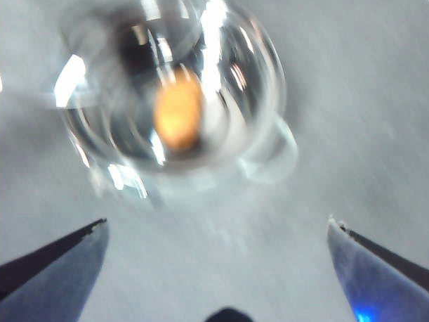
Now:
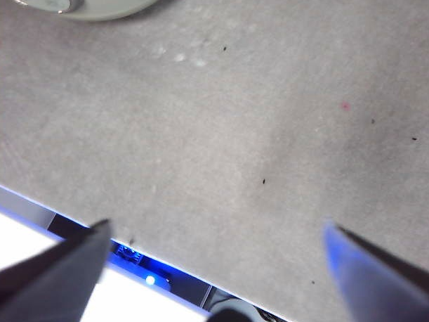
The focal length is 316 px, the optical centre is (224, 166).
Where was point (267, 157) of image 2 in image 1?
out of view
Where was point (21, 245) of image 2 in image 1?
out of view
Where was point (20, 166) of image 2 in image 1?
hidden
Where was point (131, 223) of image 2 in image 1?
out of view
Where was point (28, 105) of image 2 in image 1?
hidden
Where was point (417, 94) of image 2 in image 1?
hidden
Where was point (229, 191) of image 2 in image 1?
out of view
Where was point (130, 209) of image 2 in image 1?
out of view
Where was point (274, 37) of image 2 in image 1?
[309, 232]
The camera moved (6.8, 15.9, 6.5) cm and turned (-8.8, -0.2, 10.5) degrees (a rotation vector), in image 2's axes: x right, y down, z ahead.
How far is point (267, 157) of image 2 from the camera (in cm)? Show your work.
Same point in image 1: out of view, so can't triangulate
Depth ≈ 37.4 cm
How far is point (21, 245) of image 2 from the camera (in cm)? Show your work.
Same point in image 1: out of view, so can't triangulate
Depth ≈ 35.7 cm
